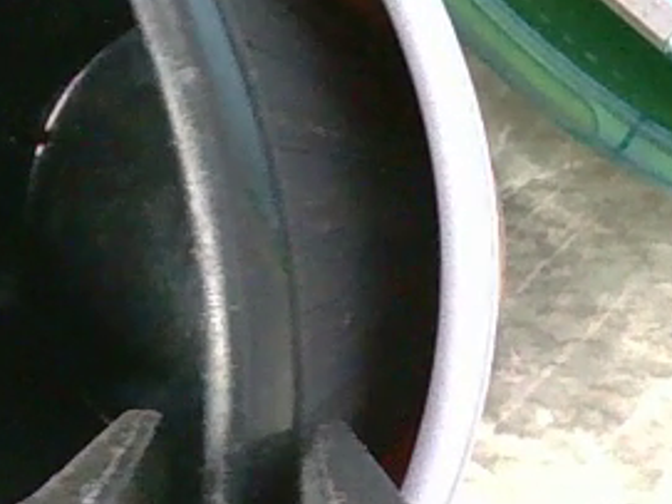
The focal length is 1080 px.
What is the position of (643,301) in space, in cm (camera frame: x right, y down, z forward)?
(13.2, 2.2, 47.3)

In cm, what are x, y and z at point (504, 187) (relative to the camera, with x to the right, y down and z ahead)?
(7.4, -2.8, 48.5)

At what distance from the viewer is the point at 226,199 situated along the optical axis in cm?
12.0

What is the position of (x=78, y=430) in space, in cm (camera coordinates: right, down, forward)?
(-7.3, 5.0, 29.6)

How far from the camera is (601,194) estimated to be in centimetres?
47.9

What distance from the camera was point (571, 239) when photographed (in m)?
0.479

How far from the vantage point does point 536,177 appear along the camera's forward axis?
48.4cm

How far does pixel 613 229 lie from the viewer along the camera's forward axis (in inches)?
18.78

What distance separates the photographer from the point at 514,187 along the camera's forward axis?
0.485 metres

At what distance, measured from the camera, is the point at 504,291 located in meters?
0.482

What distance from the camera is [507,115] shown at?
488 millimetres

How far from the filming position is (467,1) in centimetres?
40.1
